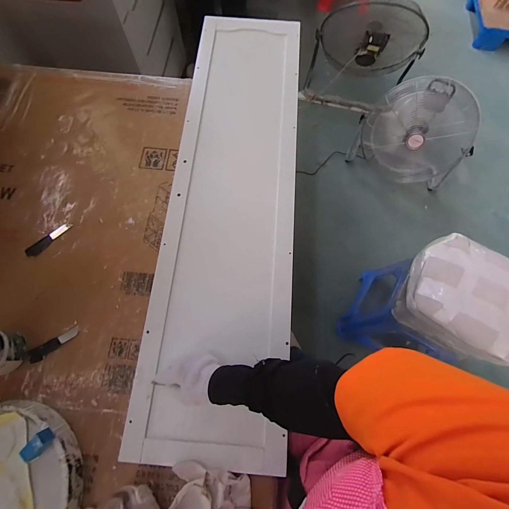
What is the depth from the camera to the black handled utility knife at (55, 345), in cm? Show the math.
Edge pixels: (27, 359), (79, 332)
True size across the line of sight ≈ 11.8 cm
Size in the image = √((79 − 27)² + (359 − 332)²) = 59 px
Focal length ≈ 280 px
Distance = focal length × true size ÷ size in the image = 280 × 11.8 ÷ 59 = 56.0 cm
